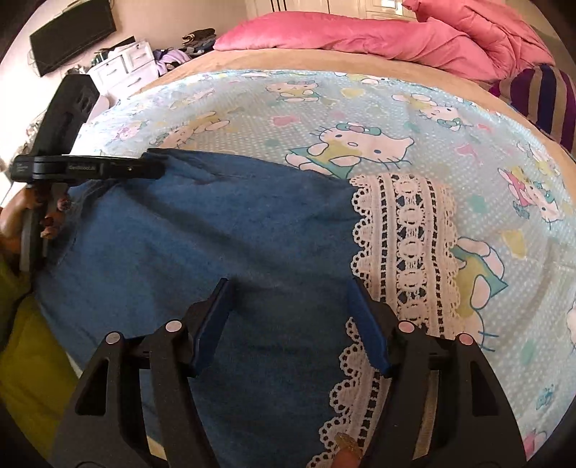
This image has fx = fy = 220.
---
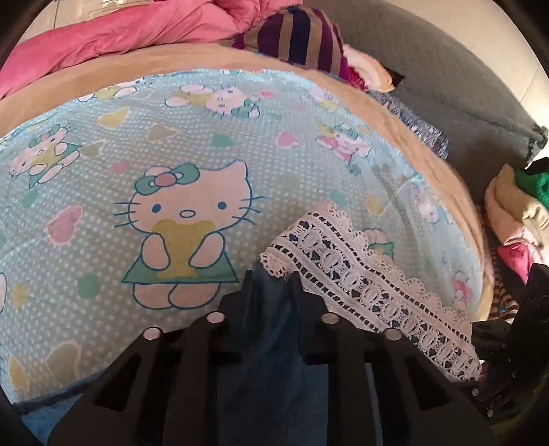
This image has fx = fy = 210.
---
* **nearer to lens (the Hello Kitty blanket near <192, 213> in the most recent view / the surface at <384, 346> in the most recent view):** The surface at <384, 346> in the most recent view
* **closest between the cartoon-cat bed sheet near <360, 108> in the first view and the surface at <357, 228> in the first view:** The surface at <357, 228> in the first view
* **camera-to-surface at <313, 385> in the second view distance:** 91 millimeters
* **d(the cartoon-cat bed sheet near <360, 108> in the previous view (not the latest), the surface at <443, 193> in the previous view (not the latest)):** 184 millimeters
